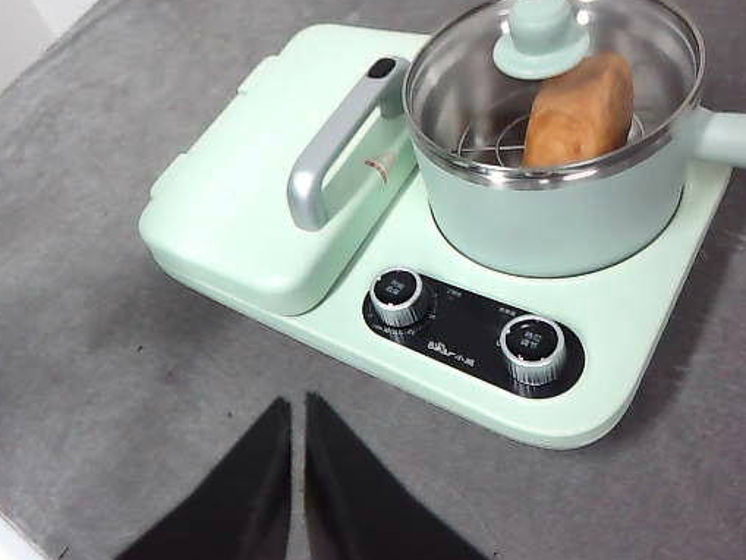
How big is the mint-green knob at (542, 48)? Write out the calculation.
Real span: about 4.3 cm
Edges: (513, 6), (559, 73)
Span in the image = sqrt((559 - 513)^2 + (73 - 6)^2) = 81 px
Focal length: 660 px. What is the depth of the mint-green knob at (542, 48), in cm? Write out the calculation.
Depth = focal length * real span / span in the image = 660 * 4.3 / 81 = 35.0 cm
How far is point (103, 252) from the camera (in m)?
0.628
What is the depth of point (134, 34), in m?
0.868
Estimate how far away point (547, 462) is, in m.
0.386
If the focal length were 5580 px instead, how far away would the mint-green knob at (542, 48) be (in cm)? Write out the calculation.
Depth = focal length * real span / span in the image = 5580 * 4.3 / 81 = 296.2 cm
